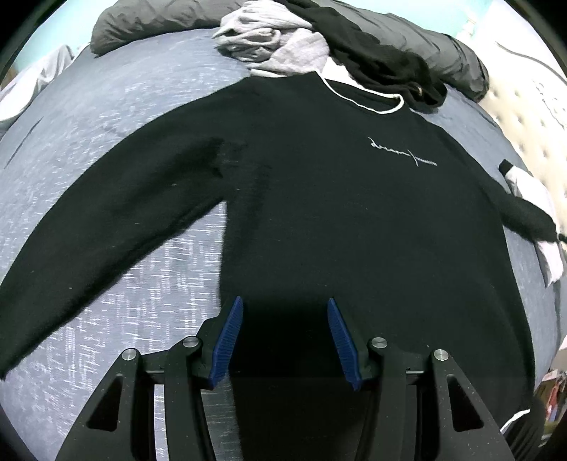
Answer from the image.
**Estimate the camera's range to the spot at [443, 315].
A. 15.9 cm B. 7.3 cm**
A. 15.9 cm

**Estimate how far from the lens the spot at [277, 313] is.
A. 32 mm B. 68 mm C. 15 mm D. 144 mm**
D. 144 mm

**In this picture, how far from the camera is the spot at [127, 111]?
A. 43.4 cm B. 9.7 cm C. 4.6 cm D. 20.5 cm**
D. 20.5 cm

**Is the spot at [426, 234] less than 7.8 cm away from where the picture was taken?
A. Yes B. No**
B. No

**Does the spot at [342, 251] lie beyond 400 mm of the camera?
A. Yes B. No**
B. No

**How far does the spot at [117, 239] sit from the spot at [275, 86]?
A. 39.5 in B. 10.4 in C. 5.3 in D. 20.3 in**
B. 10.4 in

